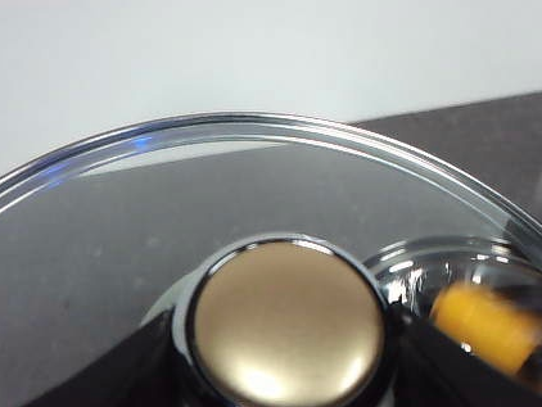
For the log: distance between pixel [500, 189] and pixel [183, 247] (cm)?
40.8

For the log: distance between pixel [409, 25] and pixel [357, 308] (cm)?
79.5

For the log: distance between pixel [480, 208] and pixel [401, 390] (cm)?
11.2

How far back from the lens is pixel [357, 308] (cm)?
10.3

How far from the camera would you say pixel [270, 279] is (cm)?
10.7

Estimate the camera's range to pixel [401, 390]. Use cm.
11.1

